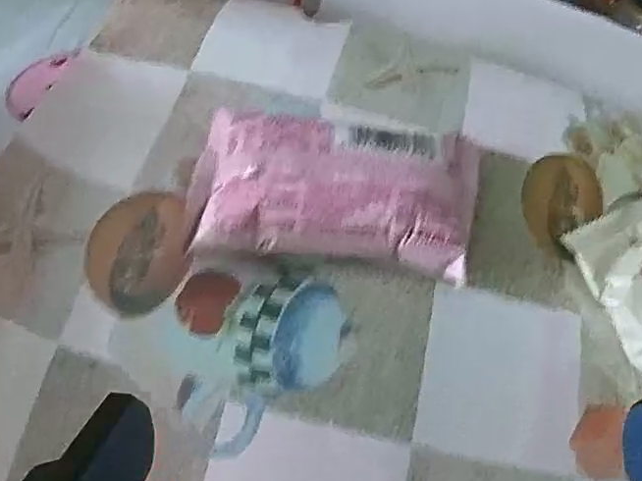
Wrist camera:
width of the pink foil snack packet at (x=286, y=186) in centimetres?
4.7
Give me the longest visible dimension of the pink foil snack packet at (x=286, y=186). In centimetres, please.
10.3
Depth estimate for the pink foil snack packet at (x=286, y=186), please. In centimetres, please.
19.7
